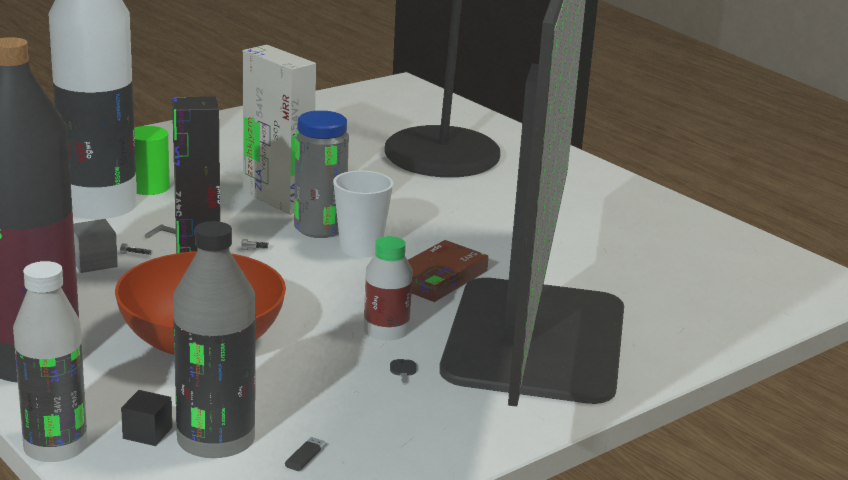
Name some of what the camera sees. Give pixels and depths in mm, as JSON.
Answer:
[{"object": "plug", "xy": [304, 454], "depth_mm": 1174}, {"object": "box", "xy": [273, 121], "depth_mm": 1609}]

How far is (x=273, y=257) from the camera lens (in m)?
1.53

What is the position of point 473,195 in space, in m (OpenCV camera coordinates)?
(0.062, -0.056, 1.719)

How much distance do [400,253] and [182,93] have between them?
3.50m

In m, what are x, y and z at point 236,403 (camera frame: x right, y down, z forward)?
(-0.158, 0.138, 1.159)

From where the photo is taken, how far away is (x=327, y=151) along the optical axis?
1.53m

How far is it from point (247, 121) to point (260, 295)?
328mm

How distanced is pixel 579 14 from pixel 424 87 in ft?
2.36

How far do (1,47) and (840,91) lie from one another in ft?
14.18

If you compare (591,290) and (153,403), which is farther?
(591,290)

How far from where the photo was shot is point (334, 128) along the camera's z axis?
1526mm

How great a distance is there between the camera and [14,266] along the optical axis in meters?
1.22

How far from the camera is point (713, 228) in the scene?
5.466 feet

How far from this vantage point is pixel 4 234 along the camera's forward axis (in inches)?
47.37

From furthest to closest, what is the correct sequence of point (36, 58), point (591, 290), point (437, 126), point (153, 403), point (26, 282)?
point (36, 58), point (437, 126), point (591, 290), point (153, 403), point (26, 282)

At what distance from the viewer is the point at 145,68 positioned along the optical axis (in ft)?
16.19

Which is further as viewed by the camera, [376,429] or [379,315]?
[379,315]

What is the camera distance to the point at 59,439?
3.770ft
